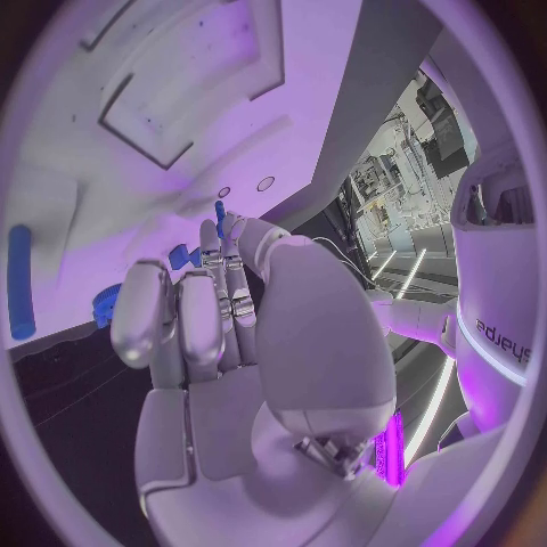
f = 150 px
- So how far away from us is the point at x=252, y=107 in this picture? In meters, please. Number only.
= 0.071
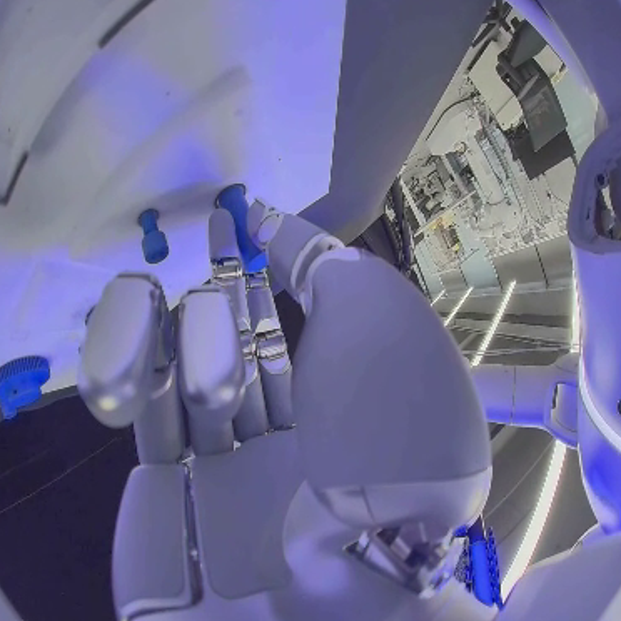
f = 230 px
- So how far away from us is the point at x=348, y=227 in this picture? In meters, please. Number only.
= 0.454
